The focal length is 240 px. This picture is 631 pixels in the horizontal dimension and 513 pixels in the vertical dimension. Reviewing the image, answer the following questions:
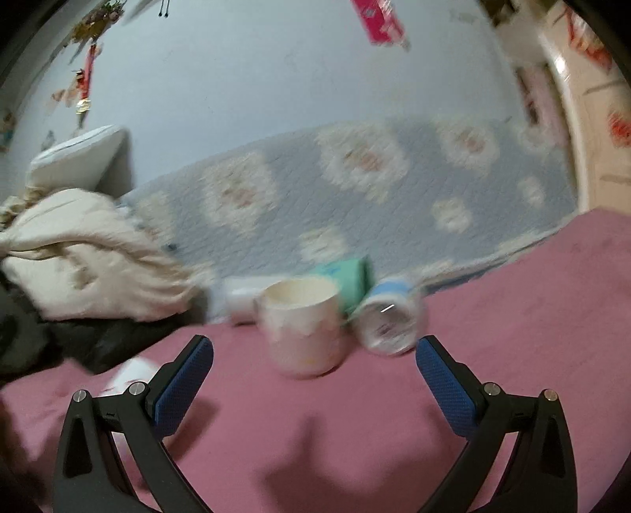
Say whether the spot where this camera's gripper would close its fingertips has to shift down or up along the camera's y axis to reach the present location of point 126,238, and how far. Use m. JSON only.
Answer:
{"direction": "up", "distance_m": 0.085}

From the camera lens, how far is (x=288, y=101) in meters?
0.533

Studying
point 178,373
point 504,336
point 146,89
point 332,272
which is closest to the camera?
point 178,373

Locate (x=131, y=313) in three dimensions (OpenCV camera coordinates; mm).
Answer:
(-313, 82, 320)

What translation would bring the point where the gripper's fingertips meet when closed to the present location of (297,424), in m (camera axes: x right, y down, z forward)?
(-0.017, 0.107, 0.057)

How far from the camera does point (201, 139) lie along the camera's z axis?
563mm

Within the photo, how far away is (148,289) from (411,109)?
737mm

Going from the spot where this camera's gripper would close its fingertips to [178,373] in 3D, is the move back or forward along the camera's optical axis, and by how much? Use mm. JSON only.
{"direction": "back", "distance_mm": 55}

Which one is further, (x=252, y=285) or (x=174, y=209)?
(x=174, y=209)

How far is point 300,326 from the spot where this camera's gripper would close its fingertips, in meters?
0.094

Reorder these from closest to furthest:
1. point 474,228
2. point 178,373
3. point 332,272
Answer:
point 178,373 → point 332,272 → point 474,228

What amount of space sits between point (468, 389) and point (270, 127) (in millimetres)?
657

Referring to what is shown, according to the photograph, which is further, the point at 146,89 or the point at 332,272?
the point at 146,89

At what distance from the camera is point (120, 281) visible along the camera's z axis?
0.310 m

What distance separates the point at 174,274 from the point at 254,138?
0.397m

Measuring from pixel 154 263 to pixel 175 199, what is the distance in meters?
0.234

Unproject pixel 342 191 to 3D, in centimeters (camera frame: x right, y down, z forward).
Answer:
(5.8, -15.5, 48.9)

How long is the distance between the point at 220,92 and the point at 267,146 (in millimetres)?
274

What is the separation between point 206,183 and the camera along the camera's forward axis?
520 mm

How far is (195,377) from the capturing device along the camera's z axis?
86 millimetres

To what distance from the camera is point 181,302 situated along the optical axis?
0.391 meters

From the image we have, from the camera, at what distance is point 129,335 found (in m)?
0.306

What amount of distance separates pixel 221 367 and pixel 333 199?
37.9 cm

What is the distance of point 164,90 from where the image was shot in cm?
51.2

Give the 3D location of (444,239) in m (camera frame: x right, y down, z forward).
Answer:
(0.268, -0.055, 0.451)

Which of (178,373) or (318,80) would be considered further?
(318,80)

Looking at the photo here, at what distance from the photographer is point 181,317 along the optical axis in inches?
16.49
